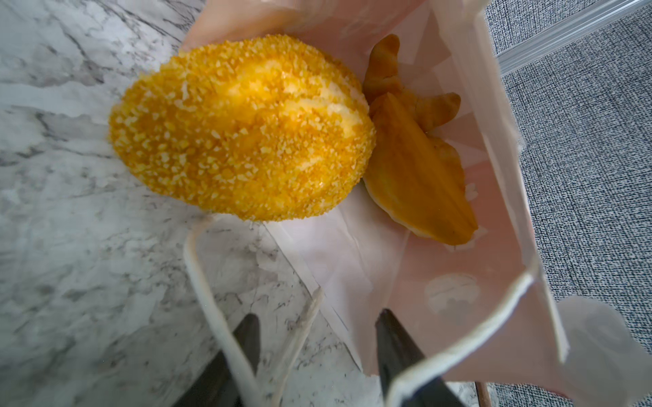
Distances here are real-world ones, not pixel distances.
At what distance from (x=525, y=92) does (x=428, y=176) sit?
2.186ft

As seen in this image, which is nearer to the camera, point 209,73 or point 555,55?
point 209,73

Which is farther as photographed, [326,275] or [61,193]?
[326,275]

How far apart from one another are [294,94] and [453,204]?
0.397 ft

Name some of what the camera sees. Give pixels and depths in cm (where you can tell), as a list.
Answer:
- horned pastry (384, 66)
- smooth orange pastry (420, 177): 14.8 cm

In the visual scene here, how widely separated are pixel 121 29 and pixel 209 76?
6.8cm

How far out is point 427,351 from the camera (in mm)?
139

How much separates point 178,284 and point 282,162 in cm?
6.7

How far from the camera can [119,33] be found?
10.6 cm

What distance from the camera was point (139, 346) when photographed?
8.4cm

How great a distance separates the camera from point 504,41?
582mm

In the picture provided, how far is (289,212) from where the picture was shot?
0.353 ft

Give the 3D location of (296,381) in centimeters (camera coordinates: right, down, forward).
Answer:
(-1.2, 9.5, 12.6)

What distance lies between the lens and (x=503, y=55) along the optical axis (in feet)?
1.995

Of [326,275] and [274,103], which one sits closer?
[274,103]

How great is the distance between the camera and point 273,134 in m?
0.088

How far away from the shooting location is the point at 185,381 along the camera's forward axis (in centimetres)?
9.1

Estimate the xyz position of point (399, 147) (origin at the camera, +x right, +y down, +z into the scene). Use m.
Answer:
(0.053, -0.031, 0.147)
